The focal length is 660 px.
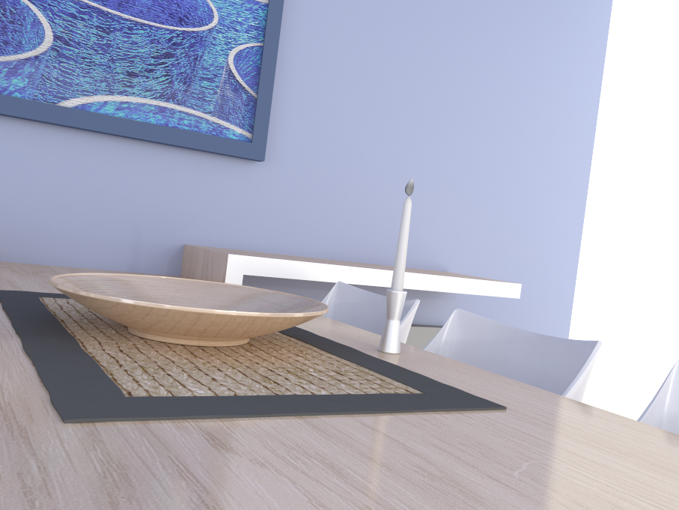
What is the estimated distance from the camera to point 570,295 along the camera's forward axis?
11.8 feet

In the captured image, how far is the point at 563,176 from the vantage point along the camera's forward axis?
3.50 metres

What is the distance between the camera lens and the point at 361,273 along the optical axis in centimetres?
236

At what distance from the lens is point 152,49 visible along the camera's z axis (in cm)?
230

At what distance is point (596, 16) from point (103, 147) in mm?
2646

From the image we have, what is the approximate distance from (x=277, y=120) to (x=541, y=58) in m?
1.52

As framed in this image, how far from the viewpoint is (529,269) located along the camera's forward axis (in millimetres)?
3428

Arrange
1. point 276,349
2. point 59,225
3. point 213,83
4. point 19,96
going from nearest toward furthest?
point 276,349, point 19,96, point 59,225, point 213,83

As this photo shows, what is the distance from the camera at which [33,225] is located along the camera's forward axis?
2.22 metres

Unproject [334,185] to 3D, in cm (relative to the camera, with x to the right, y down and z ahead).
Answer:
(-2, -29, 280)

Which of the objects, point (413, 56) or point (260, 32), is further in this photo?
point (413, 56)

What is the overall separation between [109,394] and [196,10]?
6.39 feet

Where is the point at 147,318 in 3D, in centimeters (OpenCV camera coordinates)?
(-29, 10, 100)

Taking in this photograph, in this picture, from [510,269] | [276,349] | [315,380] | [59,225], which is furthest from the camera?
[510,269]

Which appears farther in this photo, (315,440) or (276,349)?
(276,349)

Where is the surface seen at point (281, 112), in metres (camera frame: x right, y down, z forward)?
(-0.23, -0.57, 2.65)

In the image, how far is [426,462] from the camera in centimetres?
66

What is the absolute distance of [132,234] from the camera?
239 cm

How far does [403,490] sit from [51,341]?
647mm

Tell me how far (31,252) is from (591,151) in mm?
2808

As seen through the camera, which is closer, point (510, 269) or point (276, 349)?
point (276, 349)

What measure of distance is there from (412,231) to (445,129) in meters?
0.50

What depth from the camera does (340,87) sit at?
2778 mm
